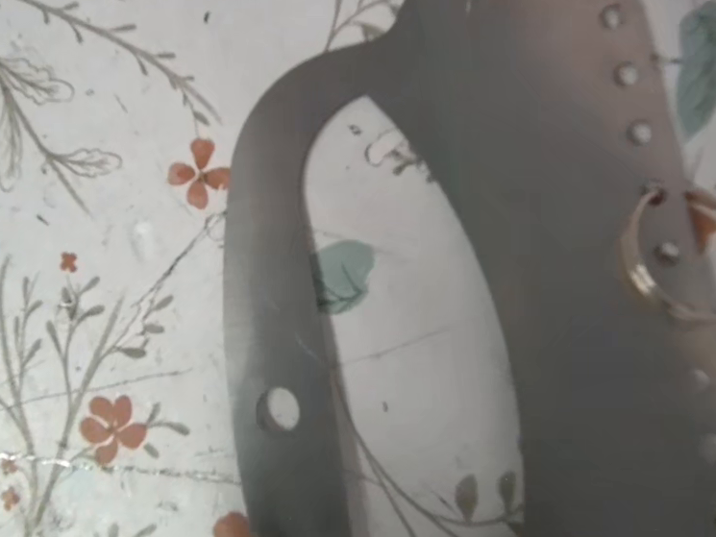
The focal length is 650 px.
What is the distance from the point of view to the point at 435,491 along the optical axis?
118mm

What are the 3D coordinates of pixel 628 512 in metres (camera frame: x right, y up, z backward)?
(0.045, -0.039, -0.117)

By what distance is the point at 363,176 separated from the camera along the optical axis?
0.404 ft

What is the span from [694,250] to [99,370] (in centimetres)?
11.1

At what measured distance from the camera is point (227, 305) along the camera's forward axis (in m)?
0.123

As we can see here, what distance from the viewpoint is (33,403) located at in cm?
12.3

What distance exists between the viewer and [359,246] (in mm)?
122

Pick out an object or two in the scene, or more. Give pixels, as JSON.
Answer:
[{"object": "keyring", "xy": [636, 267]}]

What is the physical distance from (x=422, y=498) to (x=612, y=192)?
0.061 m

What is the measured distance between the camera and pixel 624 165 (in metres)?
0.121

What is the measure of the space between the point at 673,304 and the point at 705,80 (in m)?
0.038

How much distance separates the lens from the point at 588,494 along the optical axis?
0.117 metres

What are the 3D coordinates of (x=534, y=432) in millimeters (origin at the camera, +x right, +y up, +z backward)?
(30, -27, -118)

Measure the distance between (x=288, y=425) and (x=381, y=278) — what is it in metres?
0.031

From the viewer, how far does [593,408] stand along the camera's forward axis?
4.66 inches
